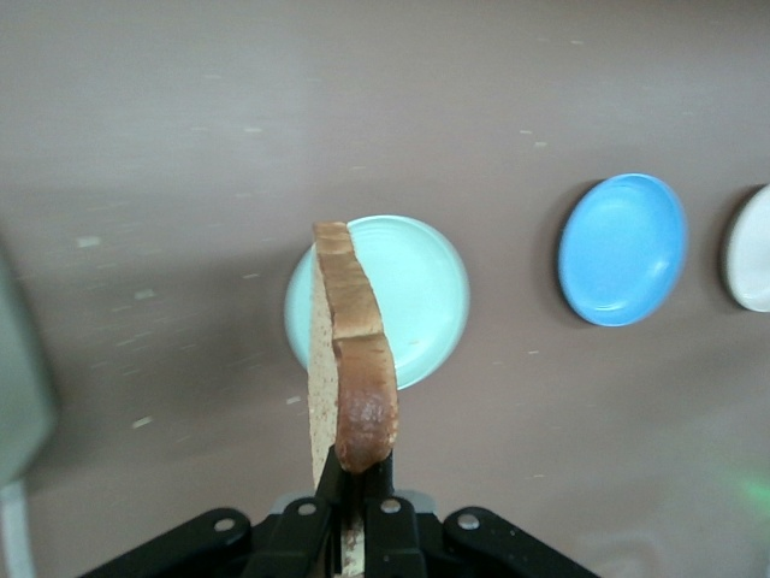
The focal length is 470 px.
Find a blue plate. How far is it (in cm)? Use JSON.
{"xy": [623, 240], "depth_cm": 60.2}
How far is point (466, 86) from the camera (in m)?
0.508
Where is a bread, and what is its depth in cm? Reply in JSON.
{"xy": [351, 372], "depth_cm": 14.0}
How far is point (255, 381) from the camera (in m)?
0.506
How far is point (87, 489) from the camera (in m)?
0.476
